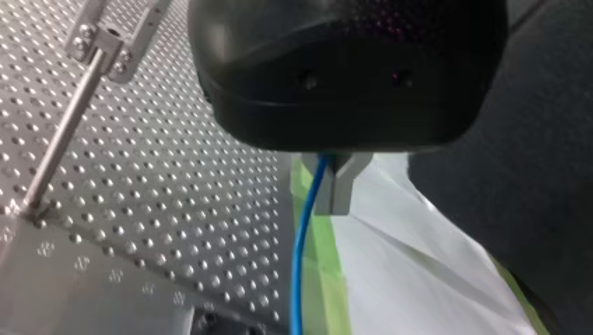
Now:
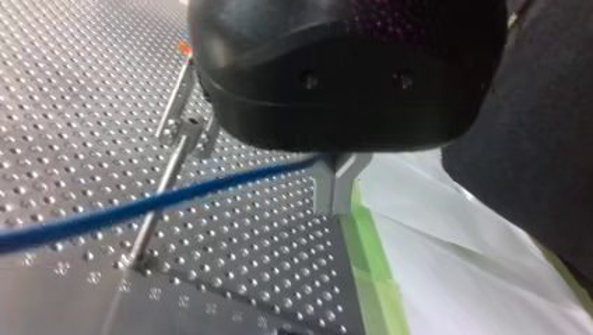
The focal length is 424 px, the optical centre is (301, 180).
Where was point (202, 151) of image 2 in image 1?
[120, 72]
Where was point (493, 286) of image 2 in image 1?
[445, 296]
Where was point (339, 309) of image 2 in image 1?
[275, 294]
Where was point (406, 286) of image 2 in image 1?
[354, 283]
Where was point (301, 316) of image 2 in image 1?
[229, 297]
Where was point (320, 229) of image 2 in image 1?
[269, 211]
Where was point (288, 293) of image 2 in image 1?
[218, 271]
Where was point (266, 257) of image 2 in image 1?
[199, 230]
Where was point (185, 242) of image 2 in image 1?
[99, 199]
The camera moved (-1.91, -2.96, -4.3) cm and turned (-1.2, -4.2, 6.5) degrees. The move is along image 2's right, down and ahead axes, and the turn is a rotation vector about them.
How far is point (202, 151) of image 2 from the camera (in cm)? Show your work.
In image 1: (120, 72)
Lens distortion: small
With the camera's turn undone = (120, 72) rotated by (1.2, 4.2, -6.5) degrees = (144, 85)
Shift in y = 85 - 151 = -66 px
Pixels from centre = 85 - 180 = -95 px
Depth = (focal length · move down - pixels from centre · move ahead) / shift = (424 · (-2.96) - (-95) · (-4.3)) / (-66) = (-1255.04 - 408.5) / (-66) = -1663.54 / (-66) = 25.2 cm
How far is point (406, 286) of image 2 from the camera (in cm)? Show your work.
In image 1: (354, 283)
Lens distortion: small
With the camera's turn undone = (354, 283) rotated by (1.2, 4.2, -6.5) degrees = (397, 266)
Shift in y = 266 - 286 = -20 px
Pixels from centre = 266 - 180 = 86 px
Depth = (focal length · move down - pixels from centre · move ahead) / shift = (424 · (-2.96) - 86 · (-4.3)) / (-20) = (-1255.04 - (-369.8)) / (-20) = -885.24 / (-20) = 44.3 cm
